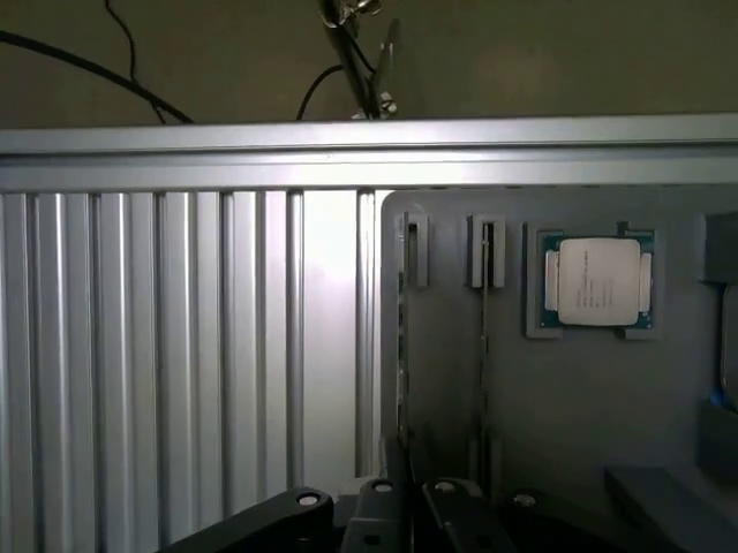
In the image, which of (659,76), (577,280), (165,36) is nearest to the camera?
(577,280)

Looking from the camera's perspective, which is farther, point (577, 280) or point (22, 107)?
point (22, 107)

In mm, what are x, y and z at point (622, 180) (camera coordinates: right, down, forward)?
(131, -52, 232)

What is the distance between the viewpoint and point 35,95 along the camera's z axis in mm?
1176

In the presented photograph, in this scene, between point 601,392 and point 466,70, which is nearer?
point 601,392

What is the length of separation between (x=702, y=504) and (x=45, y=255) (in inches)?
14.40

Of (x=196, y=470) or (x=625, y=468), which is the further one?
(x=196, y=470)

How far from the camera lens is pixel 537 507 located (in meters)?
0.096

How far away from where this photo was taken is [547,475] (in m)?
0.235

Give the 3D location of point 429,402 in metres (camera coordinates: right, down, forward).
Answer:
(0.032, 0.064, 0.240)

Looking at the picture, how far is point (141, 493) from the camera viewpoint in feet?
0.877

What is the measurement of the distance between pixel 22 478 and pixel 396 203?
0.280m

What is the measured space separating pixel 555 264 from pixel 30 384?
1.011 feet

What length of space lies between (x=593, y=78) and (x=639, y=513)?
1.075 m

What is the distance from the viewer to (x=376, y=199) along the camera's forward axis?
9.71 inches

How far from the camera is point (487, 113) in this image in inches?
41.22

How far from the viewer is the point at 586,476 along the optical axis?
23.3cm

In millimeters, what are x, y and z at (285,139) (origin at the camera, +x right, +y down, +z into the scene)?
(-46, -79, 251)

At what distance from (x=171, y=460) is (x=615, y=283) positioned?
0.261 metres

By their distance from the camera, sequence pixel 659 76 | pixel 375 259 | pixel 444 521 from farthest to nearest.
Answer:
pixel 659 76 > pixel 375 259 > pixel 444 521

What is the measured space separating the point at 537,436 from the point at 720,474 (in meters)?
0.081

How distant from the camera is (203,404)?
261 millimetres

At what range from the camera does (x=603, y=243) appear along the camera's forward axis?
21.6 centimetres
